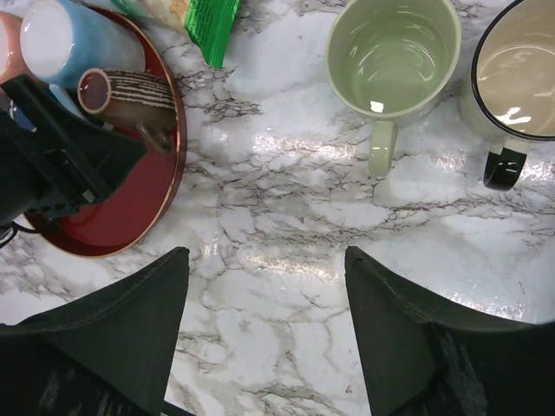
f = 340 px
**Actual length of the handle at (384, 133), please.
A: 39 millimeters B: 63 millimeters**
A

**will need to grip the handle at (384, 133), how wide is it
A: 34 millimeters B: 18 millimeters**
B

**Tell me: the mug at (392, 49) or the handle at (384, 133), which is nearer the camera?
A: the mug B: the handle**
B

